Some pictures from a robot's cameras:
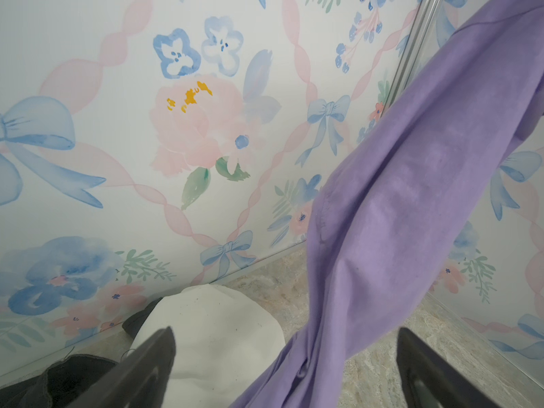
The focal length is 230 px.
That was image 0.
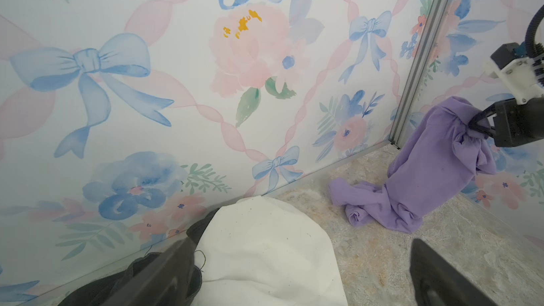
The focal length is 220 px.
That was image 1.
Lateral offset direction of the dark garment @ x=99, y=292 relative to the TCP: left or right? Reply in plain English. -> That's left.
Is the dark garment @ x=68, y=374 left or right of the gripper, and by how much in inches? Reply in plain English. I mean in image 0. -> 9.8 inches left, approximately.
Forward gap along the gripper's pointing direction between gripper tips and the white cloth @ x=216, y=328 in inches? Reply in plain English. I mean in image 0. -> 9.2 inches more.
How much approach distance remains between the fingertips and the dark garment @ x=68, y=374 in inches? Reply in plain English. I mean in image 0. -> 3.9 inches along the approach axis.
